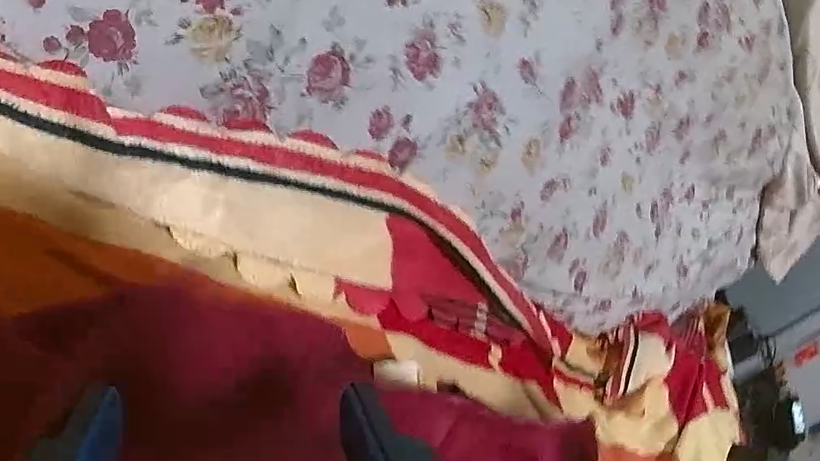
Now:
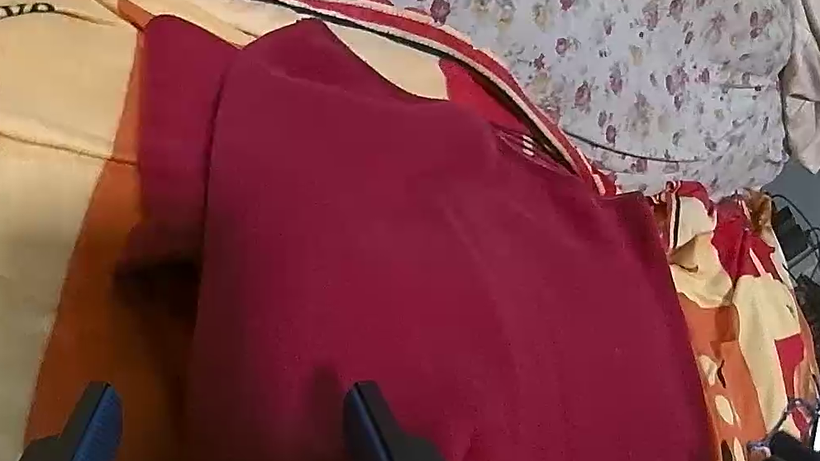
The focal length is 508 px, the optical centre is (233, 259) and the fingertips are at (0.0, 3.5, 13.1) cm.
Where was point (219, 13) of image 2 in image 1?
[65, 174]
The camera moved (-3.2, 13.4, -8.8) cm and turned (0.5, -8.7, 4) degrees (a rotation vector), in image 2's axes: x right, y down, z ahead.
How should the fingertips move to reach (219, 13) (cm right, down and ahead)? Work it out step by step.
Same point in image 1: (65, 174)
Lens distortion: too large to triangulate
Depth by eye ≈ 30.9 cm
Right of the camera ≈ -0.9 cm
Down from the camera ≈ -16.3 cm
Offset = (right, down, depth) - fingertips = (-0.9, -16.3, 30.9) - (0.0, 3.5, 13.1) = (-0.9, -19.8, 17.8) cm
Between the fingers? no
